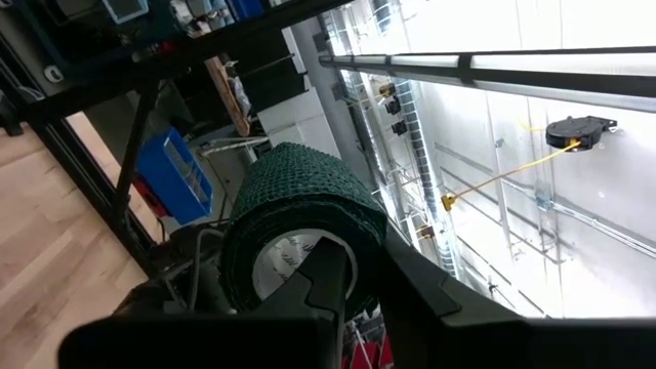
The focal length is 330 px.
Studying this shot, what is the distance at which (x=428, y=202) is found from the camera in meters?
4.939

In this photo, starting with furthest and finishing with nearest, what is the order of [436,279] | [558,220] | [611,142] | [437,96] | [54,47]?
1. [437,96]
2. [558,220]
3. [611,142]
4. [54,47]
5. [436,279]

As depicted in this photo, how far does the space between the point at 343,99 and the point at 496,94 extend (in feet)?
8.455

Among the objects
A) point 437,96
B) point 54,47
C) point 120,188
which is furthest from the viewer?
point 437,96

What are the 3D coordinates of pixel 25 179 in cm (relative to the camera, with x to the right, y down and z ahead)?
(-48.9, -1.1, 52.5)

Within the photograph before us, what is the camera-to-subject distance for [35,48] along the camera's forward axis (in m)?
1.958

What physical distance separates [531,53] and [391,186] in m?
3.905

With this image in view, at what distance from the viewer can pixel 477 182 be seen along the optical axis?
13.206 ft

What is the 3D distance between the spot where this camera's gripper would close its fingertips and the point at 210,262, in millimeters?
325

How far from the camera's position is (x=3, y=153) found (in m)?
0.509

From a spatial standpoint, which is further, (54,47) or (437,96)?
(437,96)

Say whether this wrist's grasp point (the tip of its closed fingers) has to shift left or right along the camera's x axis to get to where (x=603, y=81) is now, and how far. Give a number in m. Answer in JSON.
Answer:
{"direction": "right", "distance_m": 0.933}

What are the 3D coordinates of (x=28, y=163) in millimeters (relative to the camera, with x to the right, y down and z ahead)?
(-503, -39, 546)

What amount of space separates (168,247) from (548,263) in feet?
12.287

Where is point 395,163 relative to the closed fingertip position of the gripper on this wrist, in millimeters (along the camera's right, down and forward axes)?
(1002, -381, 5085)

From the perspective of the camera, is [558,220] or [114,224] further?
[558,220]

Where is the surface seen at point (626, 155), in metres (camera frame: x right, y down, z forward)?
(1.944, -0.206, 2.154)

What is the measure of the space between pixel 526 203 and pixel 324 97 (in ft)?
10.310

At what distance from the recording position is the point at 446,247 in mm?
5024

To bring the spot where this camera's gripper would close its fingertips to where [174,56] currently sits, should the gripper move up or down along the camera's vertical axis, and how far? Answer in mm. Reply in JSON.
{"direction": "up", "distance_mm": 253}

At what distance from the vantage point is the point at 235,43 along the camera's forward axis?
60.8 centimetres

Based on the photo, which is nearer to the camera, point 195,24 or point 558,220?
point 195,24

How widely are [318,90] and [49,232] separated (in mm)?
4816

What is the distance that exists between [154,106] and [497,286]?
4.817 m

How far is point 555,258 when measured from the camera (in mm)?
3244

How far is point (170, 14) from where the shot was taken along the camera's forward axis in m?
2.017

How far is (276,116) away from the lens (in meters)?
4.825
